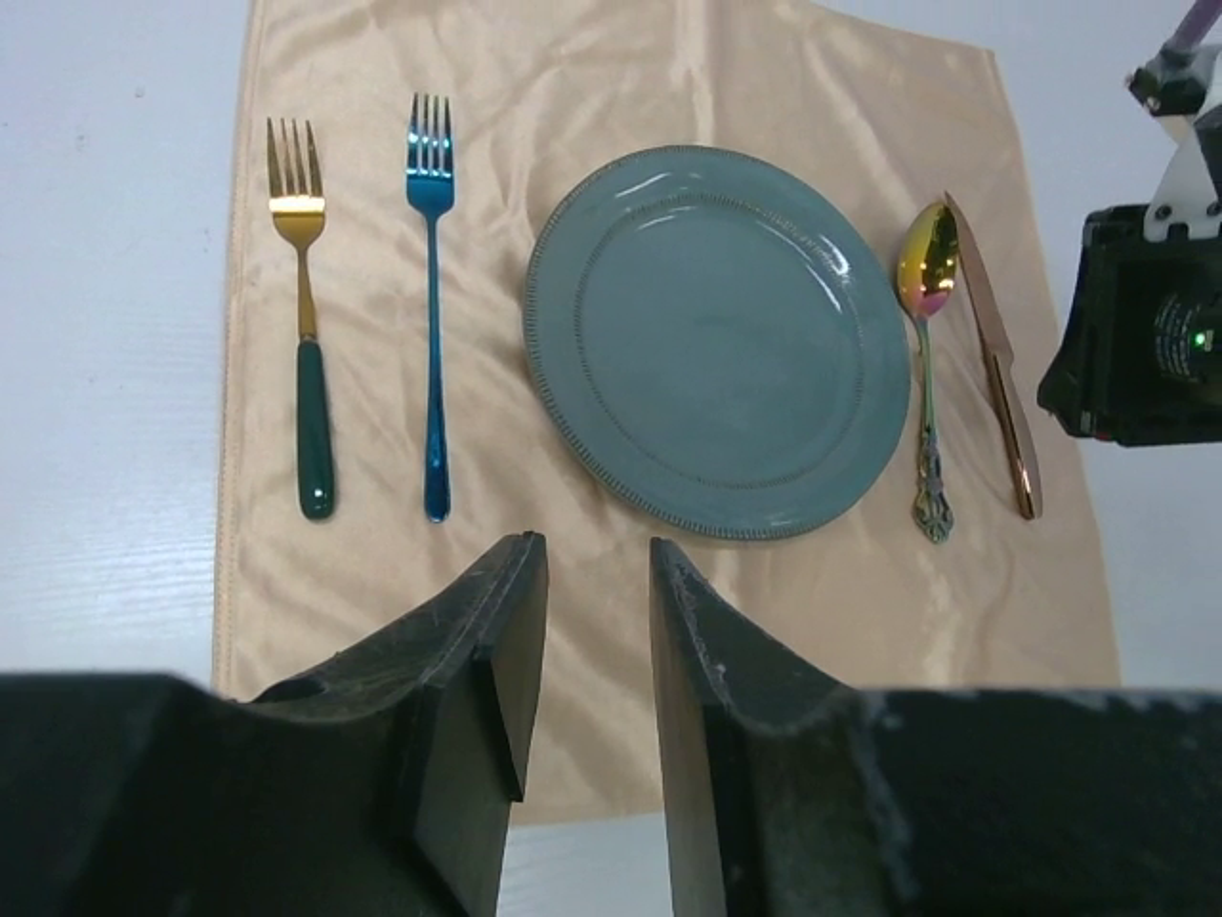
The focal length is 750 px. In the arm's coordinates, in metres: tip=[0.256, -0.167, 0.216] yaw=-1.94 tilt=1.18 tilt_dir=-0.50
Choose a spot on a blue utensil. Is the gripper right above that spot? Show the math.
Blue utensil: at (430, 138)
Spot straight below the gripper: (477, 615)
Error right in the picture ≈ -0.040 m
Error up in the picture ≈ 0.237 m
Picture right, in the arm's axes = (cos(yaw), sin(yaw)) = (cos(-1.94), sin(-1.94)) = (-0.361, -0.933)
Picture up, in the arm's axes = (-sin(yaw), cos(yaw)) = (0.933, -0.361)
Move = error right · picture right + error up · picture up = -0.040 · (-0.361, -0.933) + 0.237 · (0.933, -0.361) = (0.236, -0.048) m
Goal = tip + move = (0.256, -0.167) + (0.236, -0.048) = (0.492, -0.215) m
Distance to move = √(0.236² + (-0.048)²) = 0.241 m
Lined up (within 0.02 m)? 0.241 ≥ 0.02, so no
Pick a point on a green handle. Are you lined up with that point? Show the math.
Green handle: at (316, 467)
Spot straight below the gripper: (477, 615)
Error right in the picture ≈ -0.074 m
Error up in the picture ≈ 0.059 m
Picture right, in the arm's axes = (cos(yaw), sin(yaw)) = (cos(-1.94), sin(-1.94)) = (-0.361, -0.933)
Picture up, in the arm's axes = (-sin(yaw), cos(yaw)) = (0.933, -0.361)
Move = error right · picture right + error up · picture up = -0.074 · (-0.361, -0.933) + 0.059 · (0.933, -0.361) = (0.082, 0.048) m
Goal = tip + move = (0.256, -0.167) + (0.082, 0.048) = (0.338, -0.119) m
Distance to move = √(0.082² + 0.048²) = 0.095 m
Lined up (within 0.02 m)? 0.095 ≥ 0.02, so no
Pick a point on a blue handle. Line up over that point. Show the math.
Blue handle: at (434, 444)
Spot straight below the gripper: (477, 615)
Error right in the picture ≈ -0.026 m
Error up in the picture ≈ 0.077 m
Picture right, in the arm's axes = (cos(yaw), sin(yaw)) = (cos(-1.94), sin(-1.94)) = (-0.361, -0.933)
Picture up, in the arm's axes = (-sin(yaw), cos(yaw)) = (0.933, -0.361)
Move = error right · picture right + error up · picture up = -0.026 · (-0.361, -0.933) + 0.077 · (0.933, -0.361) = (0.081, -0.004) m
Goal = tip + move = (0.256, -0.167) + (0.081, -0.004) = (0.337, -0.171) m
Distance to move = √(0.081² + (-0.004)²) = 0.081 m
Already lined up (within 0.02 m)? 0.081 ≥ 0.02, so no
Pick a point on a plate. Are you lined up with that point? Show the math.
Plate: at (718, 344)
Spot straight below the gripper: (477, 615)
Error right in the picture ≈ 0.118 m
Error up in the picture ≈ 0.146 m
Picture right, in the arm's axes = (cos(yaw), sin(yaw)) = (cos(-1.94), sin(-1.94)) = (-0.361, -0.933)
Picture up, in the arm's axes = (-sin(yaw), cos(yaw)) = (0.933, -0.361)
Move = error right · picture right + error up · picture up = 0.118 · (-0.361, -0.933) + 0.146 · (0.933, -0.361) = (0.094, -0.163) m
Goal = tip + move = (0.256, -0.167) + (0.094, -0.163) = (0.350, -0.330) m
Distance to move = √(0.094² + (-0.163)²) = 0.188 m
Lined up (within 0.02 m)? 0.188 ≥ 0.02, so no
